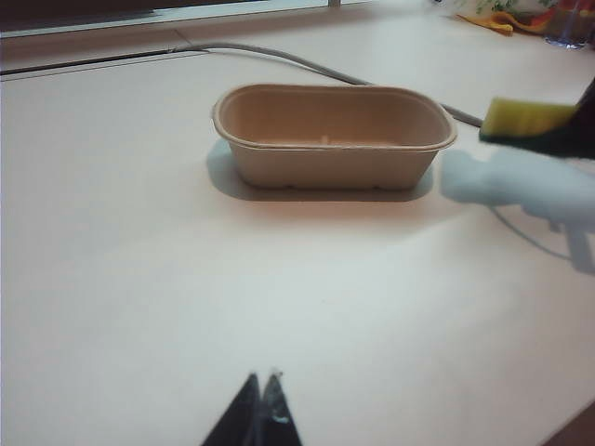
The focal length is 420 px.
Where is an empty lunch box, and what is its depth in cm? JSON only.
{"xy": [334, 135], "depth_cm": 38.4}
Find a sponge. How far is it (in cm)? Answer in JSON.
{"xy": [530, 122], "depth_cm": 30.4}
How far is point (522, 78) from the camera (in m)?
0.543
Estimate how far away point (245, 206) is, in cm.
31.3
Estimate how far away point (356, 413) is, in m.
0.199
